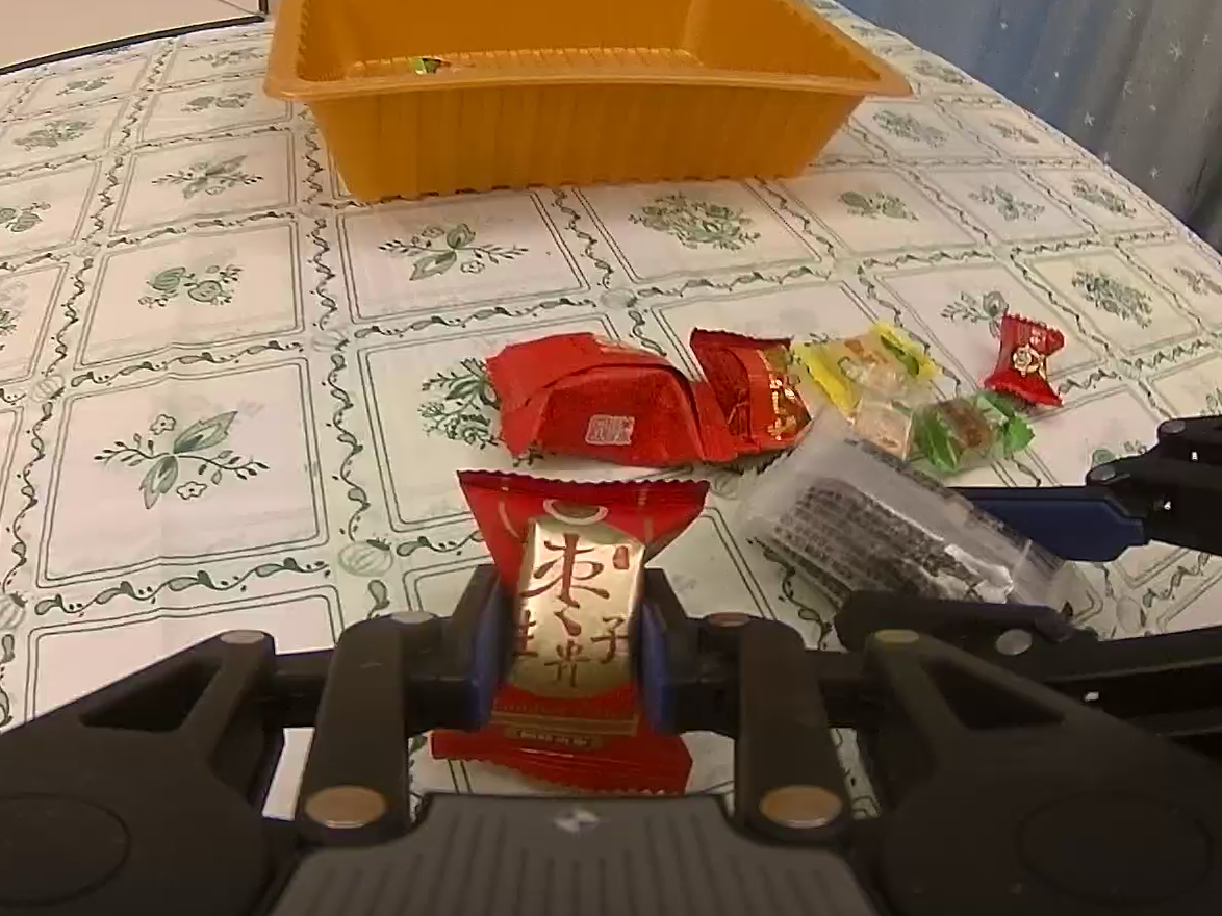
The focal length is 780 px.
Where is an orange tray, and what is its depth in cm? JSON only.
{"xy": [678, 106], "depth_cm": 30.1}
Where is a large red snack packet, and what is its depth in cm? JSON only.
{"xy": [596, 398], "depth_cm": 20.5}
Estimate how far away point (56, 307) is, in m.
0.249
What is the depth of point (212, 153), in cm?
33.8
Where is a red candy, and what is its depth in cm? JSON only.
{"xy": [1019, 374], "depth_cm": 24.7}
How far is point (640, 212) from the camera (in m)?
0.320
